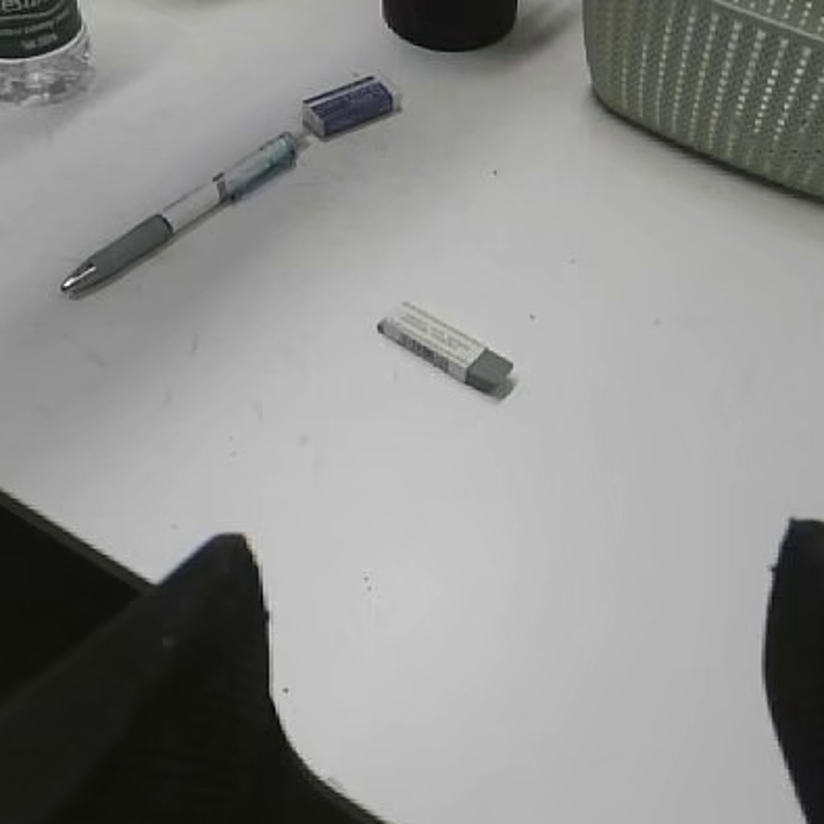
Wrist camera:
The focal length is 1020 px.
### Turn this picture through a half turn: is the basket @ (x=806, y=59) then on the right or left of it?
left

### Suppose a robot must pull the basket @ (x=806, y=59), not push it, so it ends up further off-centre in the image. Which side of the basket @ (x=806, y=59) should the gripper hold, left or right?
right

